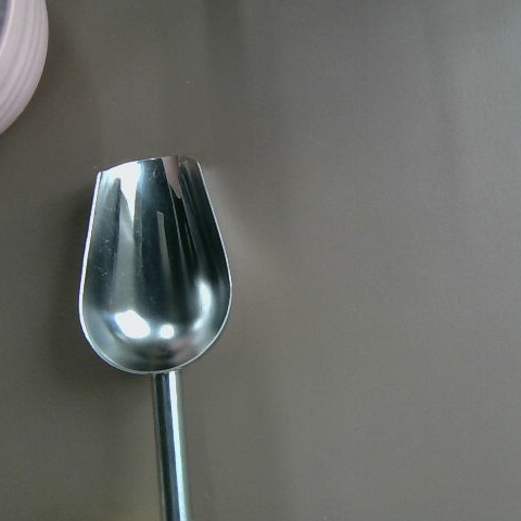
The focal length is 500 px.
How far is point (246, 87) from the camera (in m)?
0.349
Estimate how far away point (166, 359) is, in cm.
31.4
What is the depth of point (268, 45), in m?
0.348
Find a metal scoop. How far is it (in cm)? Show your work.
Location: (155, 276)
Opposite edges: (82, 327), (213, 344)
Size in the image = √((213 − 82)² + (344 − 327)²) = 132 px
Actual size ≈ 8.2 cm
Distance from the camera = focal length × actual size / size in the image = 500 × 8.2 / 132 = 31.1 cm
